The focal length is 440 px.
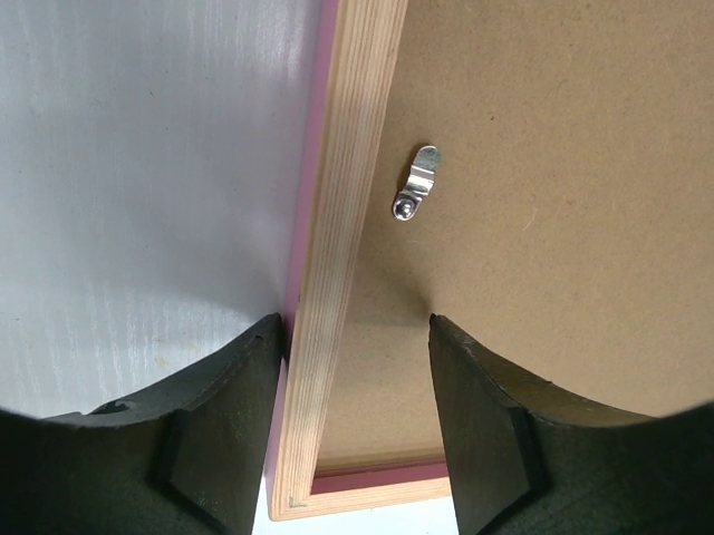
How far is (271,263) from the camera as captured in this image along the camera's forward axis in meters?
0.13

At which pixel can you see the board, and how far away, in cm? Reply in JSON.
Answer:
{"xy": [557, 167], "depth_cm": 13.8}

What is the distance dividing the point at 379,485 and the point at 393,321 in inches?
3.12

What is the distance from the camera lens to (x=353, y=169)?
0.368 ft

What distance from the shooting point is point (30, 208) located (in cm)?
10.8

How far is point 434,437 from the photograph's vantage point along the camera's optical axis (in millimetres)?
189

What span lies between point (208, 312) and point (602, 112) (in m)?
0.14

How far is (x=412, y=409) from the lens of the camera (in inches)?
6.93

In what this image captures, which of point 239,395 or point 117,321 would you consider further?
point 117,321

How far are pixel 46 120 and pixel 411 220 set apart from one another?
0.10 metres

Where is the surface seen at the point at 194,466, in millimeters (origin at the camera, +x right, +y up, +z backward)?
(-28, -32, -73)

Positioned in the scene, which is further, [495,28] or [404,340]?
[404,340]

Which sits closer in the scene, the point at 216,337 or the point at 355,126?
the point at 355,126

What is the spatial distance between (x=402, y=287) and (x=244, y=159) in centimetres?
6.3

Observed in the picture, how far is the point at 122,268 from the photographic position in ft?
0.40

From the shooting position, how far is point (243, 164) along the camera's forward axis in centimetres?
11.5

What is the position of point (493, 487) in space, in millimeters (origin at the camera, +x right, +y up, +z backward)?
(24, -39, -80)

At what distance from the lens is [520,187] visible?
0.453ft
